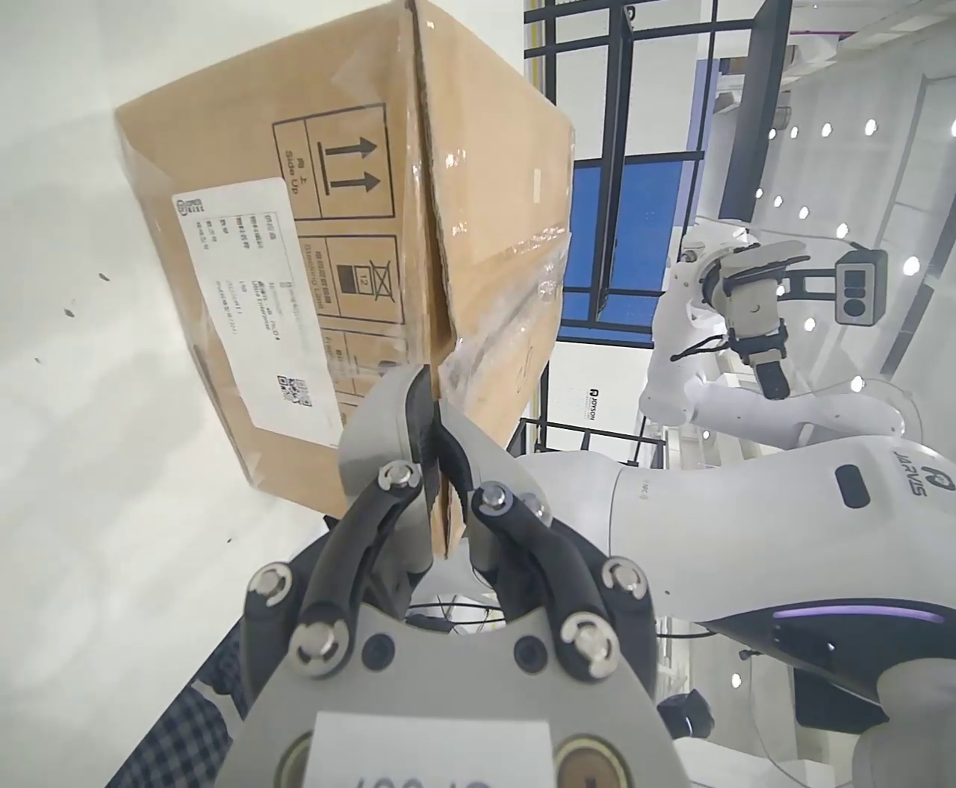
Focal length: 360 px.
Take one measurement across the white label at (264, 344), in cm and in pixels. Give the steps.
True span ≈ 12.7 cm
Opposite edges: (227, 186), (286, 434)
Span in pixels = √((286 − 227)² + (434 − 186)²) = 255 px
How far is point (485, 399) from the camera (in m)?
0.204
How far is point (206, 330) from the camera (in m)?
0.193
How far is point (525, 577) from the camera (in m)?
0.078
